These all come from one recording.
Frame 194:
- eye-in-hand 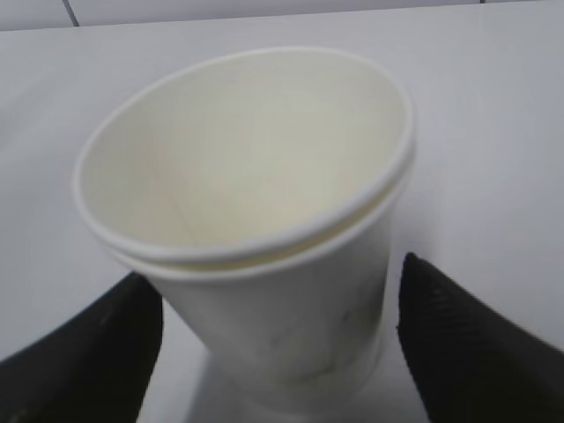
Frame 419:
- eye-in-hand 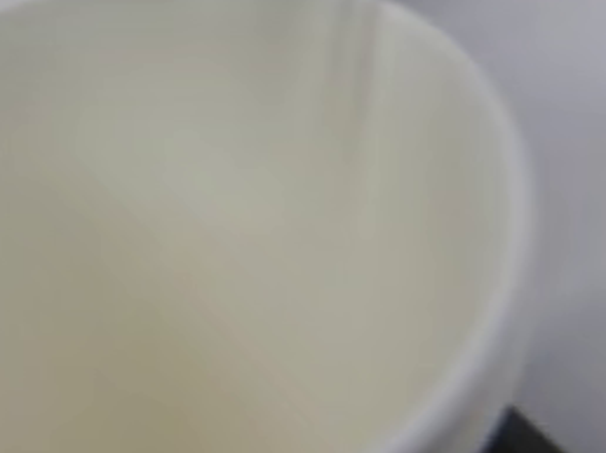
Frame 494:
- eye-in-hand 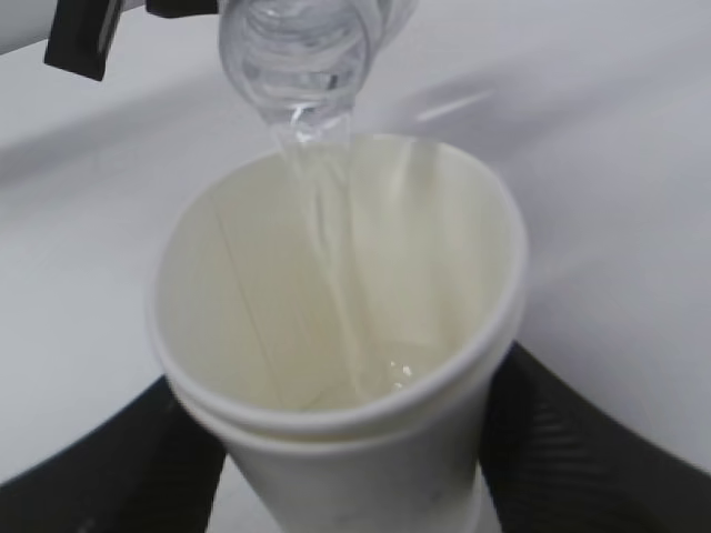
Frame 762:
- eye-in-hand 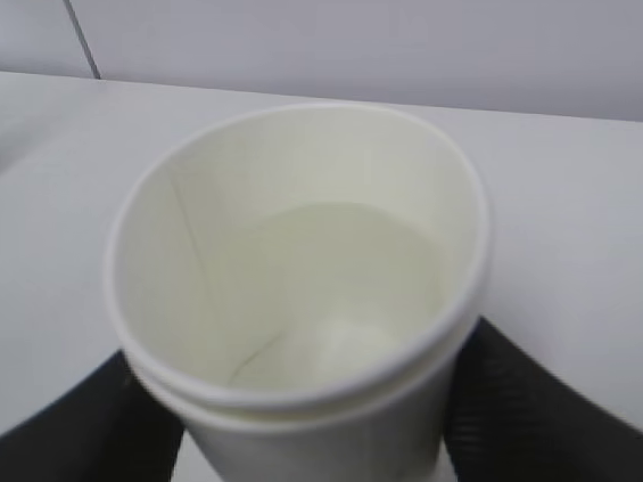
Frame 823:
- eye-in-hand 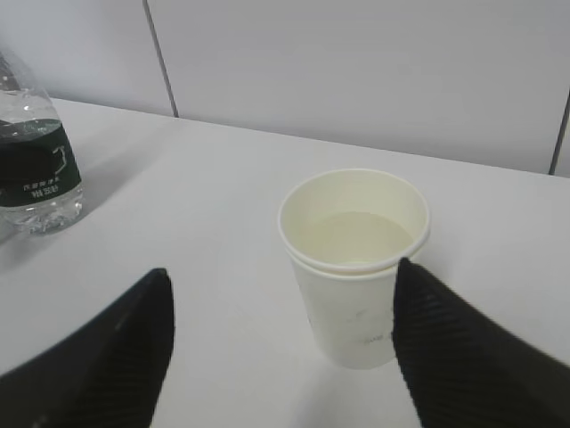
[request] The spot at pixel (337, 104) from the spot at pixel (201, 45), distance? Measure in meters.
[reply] 0.162
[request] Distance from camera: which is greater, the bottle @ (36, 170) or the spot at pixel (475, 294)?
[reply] bottle @ (36, 170)
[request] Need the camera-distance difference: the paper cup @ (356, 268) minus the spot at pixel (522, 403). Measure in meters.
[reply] 0.117
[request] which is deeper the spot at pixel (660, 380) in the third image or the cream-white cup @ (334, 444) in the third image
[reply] spot at pixel (660, 380) in the third image
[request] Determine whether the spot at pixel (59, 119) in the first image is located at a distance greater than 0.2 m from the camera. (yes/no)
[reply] yes
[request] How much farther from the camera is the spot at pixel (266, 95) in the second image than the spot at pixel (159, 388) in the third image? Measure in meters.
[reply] 0.031
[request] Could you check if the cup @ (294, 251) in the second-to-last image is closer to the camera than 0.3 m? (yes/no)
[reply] yes
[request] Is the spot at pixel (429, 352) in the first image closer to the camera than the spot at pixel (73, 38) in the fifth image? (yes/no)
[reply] yes
